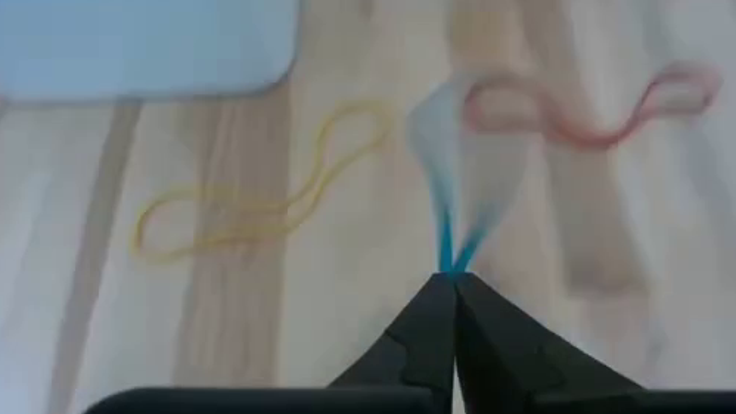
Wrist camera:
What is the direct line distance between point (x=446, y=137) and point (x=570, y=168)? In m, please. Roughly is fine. Around 0.07 m.
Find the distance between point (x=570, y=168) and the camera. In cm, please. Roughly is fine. About 24 cm from the camera.
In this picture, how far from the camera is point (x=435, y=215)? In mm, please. That's 236 mm.
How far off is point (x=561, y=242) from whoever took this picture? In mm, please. Looks like 222 mm.
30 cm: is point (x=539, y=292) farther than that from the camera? No.
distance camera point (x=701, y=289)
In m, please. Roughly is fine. About 0.20 m from the camera.
